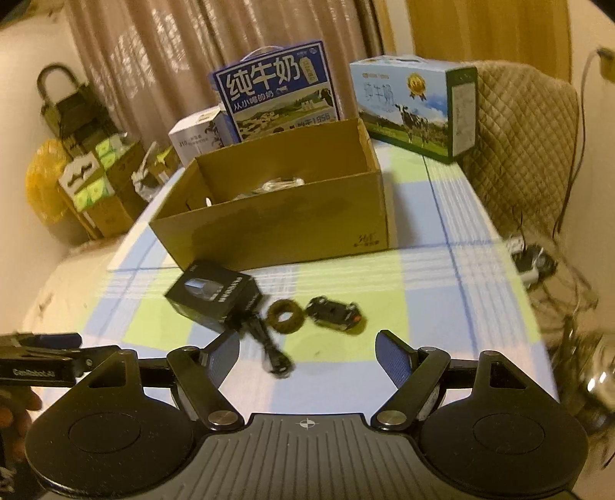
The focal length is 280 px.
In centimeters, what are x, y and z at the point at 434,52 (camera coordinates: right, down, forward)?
(31.3, -52.5, 51.0)

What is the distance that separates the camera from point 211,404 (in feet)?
0.202

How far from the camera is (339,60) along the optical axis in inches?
47.03

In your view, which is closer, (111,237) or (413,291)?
(413,291)

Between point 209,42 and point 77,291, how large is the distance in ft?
4.745

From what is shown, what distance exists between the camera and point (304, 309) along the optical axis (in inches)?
14.58

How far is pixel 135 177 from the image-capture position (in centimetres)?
114.6

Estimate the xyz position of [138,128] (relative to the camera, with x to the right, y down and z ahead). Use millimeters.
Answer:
(-1179, -961, 1588)

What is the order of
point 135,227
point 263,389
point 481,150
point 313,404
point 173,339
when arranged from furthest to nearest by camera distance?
1. point 135,227
2. point 481,150
3. point 173,339
4. point 263,389
5. point 313,404

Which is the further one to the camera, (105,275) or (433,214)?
(105,275)

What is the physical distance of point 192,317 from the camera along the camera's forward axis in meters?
0.386

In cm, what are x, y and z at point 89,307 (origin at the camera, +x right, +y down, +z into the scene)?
(-47.2, 9.0, 48.9)

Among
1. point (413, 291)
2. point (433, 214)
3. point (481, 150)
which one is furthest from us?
point (481, 150)

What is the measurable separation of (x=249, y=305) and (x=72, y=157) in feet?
5.985

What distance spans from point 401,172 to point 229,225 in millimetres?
359

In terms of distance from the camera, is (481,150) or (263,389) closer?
(263,389)

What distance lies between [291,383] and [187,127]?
558 mm

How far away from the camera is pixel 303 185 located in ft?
1.083

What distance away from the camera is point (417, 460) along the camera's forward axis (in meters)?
0.043

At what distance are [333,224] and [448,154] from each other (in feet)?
1.077

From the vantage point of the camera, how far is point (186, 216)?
1.205 ft

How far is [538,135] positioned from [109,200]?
5.508 feet

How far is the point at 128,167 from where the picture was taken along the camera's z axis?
1.196 metres
